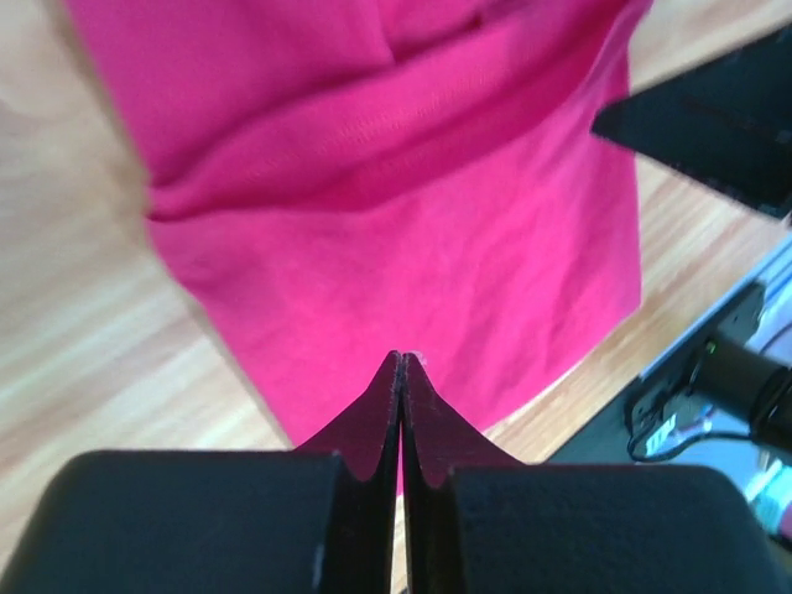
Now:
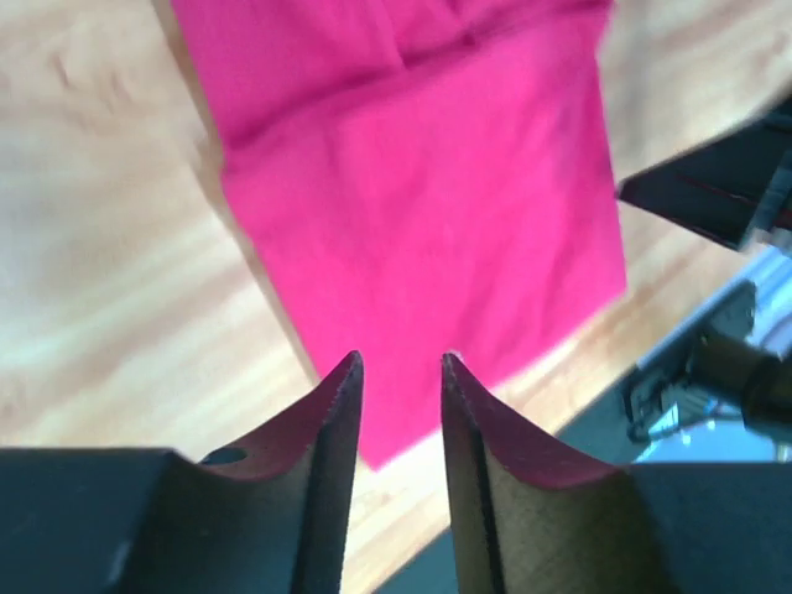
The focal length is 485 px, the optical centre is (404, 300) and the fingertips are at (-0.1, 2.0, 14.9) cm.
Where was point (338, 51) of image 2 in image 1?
[309, 42]
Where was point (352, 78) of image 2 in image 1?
[325, 78]
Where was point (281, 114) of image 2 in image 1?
[228, 131]
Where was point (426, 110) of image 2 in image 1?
[421, 116]
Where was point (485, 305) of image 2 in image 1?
[486, 338]
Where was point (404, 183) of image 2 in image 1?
[392, 207]
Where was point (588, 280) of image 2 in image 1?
[600, 300]
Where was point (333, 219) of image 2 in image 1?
[302, 256]
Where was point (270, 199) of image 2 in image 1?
[215, 242]
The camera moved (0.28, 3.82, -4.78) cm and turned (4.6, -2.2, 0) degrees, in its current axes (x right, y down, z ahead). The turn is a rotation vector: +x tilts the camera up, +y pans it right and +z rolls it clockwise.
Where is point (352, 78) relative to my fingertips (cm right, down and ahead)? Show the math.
Match in image 1: (325, 78)
Lens distortion: small
Corrected for the turn = (325, 78) rotated by (-4.6, 2.2, 0) degrees = (346, 125)
Disparity in y = 125 - 78 = 47 px
Pixels from centre = 125 - 300 = -175 px
Depth = (focal length * move down - pixels from centre * move ahead) / disparity = (485 * 3.82 - (-175) * (-4.78)) / 47 = (1852.7 - 836.5) / 47 = 1016.2 / 47 = 21.6 cm
Right of the camera = (x - centre x) * depth / focal length = (352 - 404) * 21.6 / 485 = -2.3 cm
Down from the camera = (y - centre y) * depth / focal length = (78 - 300) * 21.6 / 485 = -9.9 cm
Offset = (right, down, depth) - fingertips = (-2.3, -9.9, 21.6) - (-0.1, 2.0, 14.9) = (-2.2, -11.9, 6.7) cm
Between the fingers? no
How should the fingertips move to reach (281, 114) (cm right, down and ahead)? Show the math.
Match in image 1: (228, 131)
Lens distortion: small
Corrected for the turn = (228, 131) rotated by (-4.6, 2.2, 0) degrees = (253, 175)
Disparity in y = 175 - 114 = 61 px
Pixels from centre = 175 - 300 = -125 px
Depth = (focal length * move down - pixels from centre * move ahead) / disparity = (485 * 3.82 - (-125) * (-4.78)) / 61 = (1852.7 - 597.5) / 61 = 1255.2 / 61 = 20.6 cm
Right of the camera = (x - centre x) * depth / focal length = (281 - 404) * 20.6 / 485 = -5.2 cm
Down from the camera = (y - centre y) * depth / focal length = (114 - 300) * 20.6 / 485 = -7.9 cm
Offset = (right, down, depth) - fingertips = (-5.2, -7.9, 20.6) - (-0.1, 2.0, 14.9) = (-5.1, -9.9, 5.7) cm
Between the fingers? no
